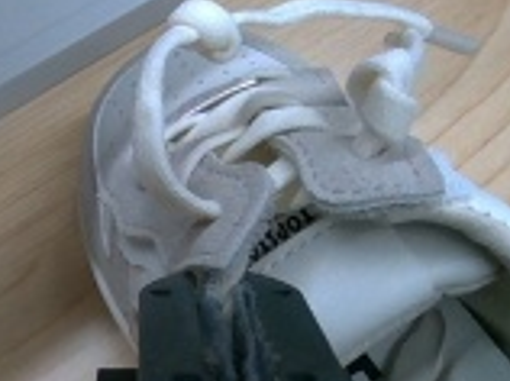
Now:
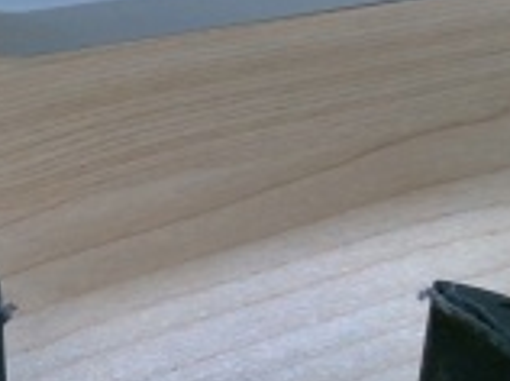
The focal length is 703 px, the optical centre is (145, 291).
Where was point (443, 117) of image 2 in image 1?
out of view
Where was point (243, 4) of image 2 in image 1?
out of view
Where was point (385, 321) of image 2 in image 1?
out of view
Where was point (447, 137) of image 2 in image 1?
out of view
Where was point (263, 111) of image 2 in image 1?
out of view
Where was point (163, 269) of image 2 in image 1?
out of view
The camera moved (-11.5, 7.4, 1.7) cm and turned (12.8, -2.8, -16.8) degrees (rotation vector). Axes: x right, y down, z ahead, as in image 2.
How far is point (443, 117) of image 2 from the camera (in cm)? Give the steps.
Match in image 1: out of view, so can't triangulate
Estimated depth ≈ 17.0 cm
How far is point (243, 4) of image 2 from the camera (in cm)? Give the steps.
Match in image 1: out of view, so can't triangulate
Estimated depth ≈ 17.9 cm
